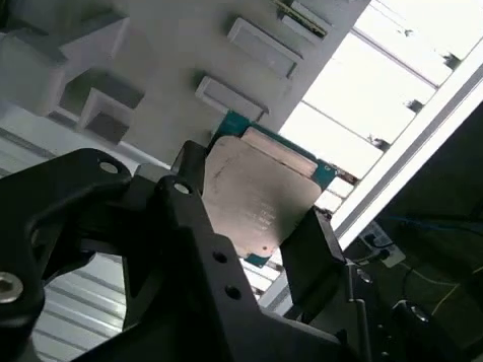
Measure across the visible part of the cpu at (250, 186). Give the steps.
Actual span ≈ 4.4 cm
Endpoints: (207, 153), (298, 222)
Span in pixels = √((298 − 207)² + (222 − 153)²) = 114 px
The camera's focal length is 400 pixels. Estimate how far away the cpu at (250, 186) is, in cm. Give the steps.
Depth = focal length × actual span ÷ span in pixels = 400 × 4.4 ÷ 114 = 15.4 cm
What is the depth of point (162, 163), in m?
0.356
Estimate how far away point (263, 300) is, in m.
0.442
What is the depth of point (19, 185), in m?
0.085
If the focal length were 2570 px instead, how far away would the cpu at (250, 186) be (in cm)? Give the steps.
Depth = focal length × actual span ÷ span in pixels = 2570 × 4.4 ÷ 114 = 99.2 cm
